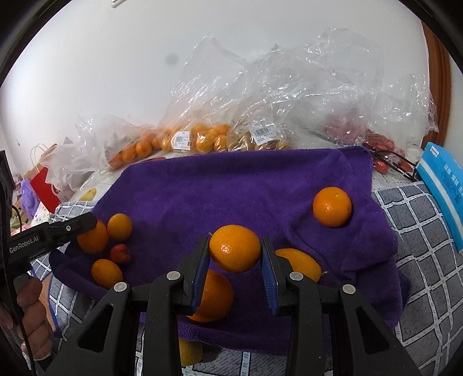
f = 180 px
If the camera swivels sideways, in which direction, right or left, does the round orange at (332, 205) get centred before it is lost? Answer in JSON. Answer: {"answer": "right"}
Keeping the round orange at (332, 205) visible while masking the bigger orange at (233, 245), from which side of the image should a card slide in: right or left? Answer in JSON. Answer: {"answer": "left"}
